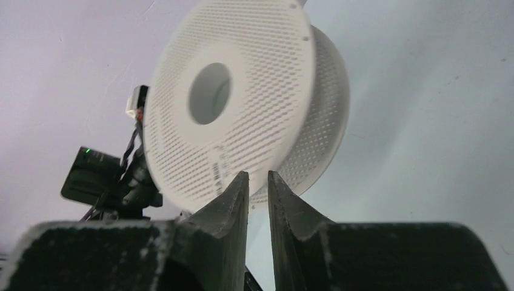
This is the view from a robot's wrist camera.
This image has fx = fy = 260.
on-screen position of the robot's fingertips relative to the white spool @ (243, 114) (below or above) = below
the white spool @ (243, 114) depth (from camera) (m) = 0.189
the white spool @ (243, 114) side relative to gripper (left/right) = left
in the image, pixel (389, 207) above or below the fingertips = below
